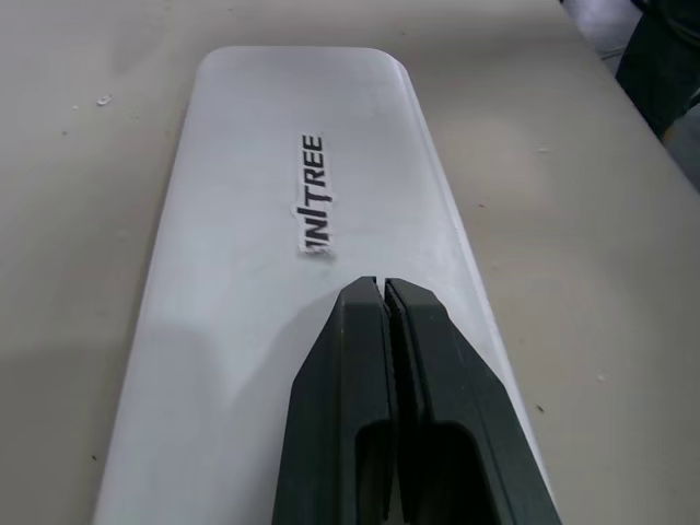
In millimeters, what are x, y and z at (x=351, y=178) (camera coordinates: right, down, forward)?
(1, -25, 125)

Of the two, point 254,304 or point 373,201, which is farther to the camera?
point 373,201

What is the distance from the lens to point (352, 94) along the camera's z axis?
0.502ft

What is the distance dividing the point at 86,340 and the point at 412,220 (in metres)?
0.094

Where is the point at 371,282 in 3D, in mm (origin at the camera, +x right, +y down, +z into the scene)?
(4, 4, 89)

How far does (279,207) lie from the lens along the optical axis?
0.382 feet

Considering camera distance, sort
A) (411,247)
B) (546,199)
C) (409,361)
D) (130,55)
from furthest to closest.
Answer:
1. (130,55)
2. (546,199)
3. (411,247)
4. (409,361)

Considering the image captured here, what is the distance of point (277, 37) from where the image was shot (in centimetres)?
22.8

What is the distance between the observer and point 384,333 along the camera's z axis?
0.233 ft

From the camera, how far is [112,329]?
0.382 feet

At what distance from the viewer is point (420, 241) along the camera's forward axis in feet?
0.375

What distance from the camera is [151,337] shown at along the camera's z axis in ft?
0.312

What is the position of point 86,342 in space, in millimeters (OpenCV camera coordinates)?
(-70, 21, 115)

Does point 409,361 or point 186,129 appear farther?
point 186,129

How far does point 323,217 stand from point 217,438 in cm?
6.0

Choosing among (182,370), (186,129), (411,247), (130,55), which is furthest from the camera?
(130,55)

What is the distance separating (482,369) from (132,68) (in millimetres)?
218

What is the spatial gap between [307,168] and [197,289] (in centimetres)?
4.8

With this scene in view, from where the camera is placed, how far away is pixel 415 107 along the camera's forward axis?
15.7 cm

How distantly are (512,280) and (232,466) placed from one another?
0.098 meters

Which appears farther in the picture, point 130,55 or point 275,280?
point 130,55

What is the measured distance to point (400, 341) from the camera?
0.072 metres

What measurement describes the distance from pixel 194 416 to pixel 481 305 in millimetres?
71
